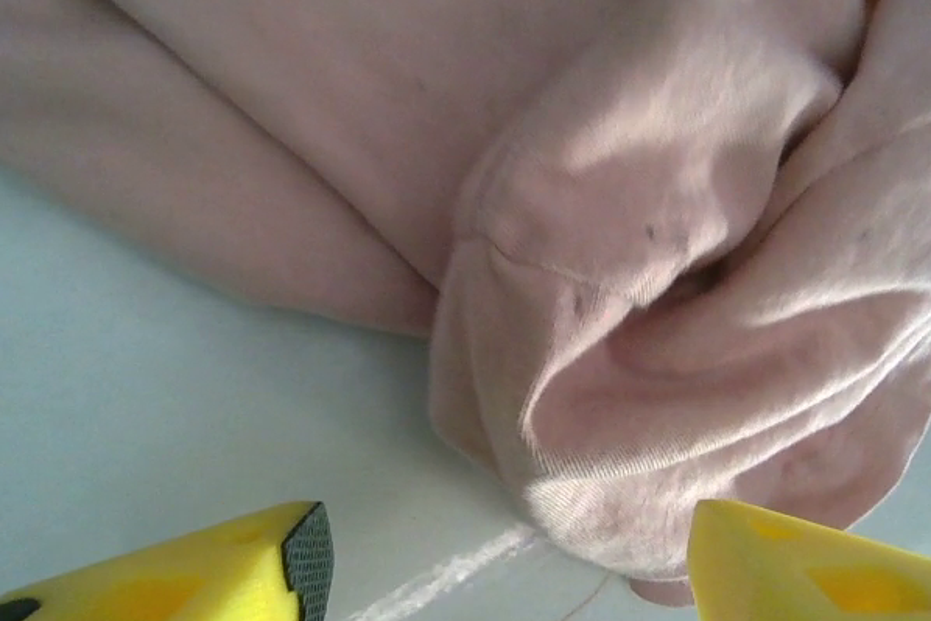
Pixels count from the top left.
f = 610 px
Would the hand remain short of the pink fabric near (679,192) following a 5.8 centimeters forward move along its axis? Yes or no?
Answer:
no
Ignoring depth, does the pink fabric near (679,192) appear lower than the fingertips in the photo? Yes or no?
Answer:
no
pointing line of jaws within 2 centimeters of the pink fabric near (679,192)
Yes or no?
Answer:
no
